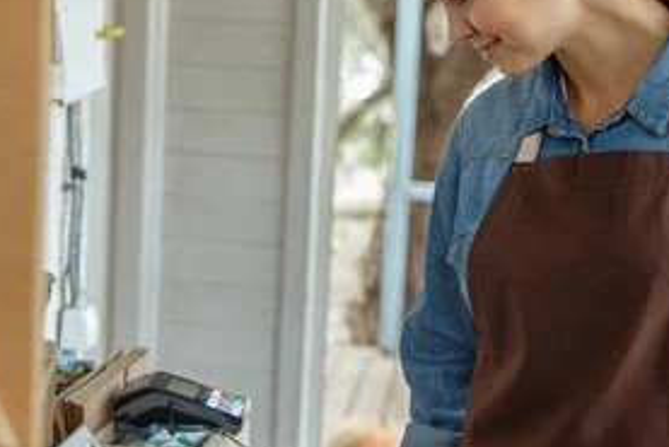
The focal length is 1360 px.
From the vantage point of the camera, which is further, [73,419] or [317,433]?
[317,433]

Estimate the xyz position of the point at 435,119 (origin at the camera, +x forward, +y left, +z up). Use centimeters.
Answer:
(530, -39, 40)

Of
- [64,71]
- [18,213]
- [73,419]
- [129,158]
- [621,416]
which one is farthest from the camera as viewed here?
[129,158]

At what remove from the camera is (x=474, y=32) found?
1446mm

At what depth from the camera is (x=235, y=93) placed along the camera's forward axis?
3283 mm

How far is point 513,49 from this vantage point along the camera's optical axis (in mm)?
1437

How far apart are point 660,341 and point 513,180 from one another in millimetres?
258

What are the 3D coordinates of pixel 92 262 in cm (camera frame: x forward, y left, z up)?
(320, 57, -9)

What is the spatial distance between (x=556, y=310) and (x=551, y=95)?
25 centimetres

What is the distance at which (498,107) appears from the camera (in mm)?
1613

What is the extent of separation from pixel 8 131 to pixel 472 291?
87 centimetres

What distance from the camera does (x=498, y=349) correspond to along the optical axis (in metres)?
1.51

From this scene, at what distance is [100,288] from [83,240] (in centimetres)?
23

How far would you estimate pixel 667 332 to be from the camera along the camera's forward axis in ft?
4.56

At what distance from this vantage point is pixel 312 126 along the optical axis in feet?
10.6

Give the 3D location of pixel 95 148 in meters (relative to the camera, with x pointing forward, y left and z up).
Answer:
(3.13, 0.55, 0.17)

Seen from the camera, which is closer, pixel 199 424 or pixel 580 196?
pixel 580 196

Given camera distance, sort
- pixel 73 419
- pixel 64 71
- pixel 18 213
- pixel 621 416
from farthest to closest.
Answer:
pixel 64 71
pixel 73 419
pixel 621 416
pixel 18 213

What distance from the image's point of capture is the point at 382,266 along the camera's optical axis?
5630mm

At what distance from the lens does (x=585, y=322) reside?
143 centimetres

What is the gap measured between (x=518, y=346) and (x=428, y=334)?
22cm

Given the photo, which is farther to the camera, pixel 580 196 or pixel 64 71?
pixel 64 71
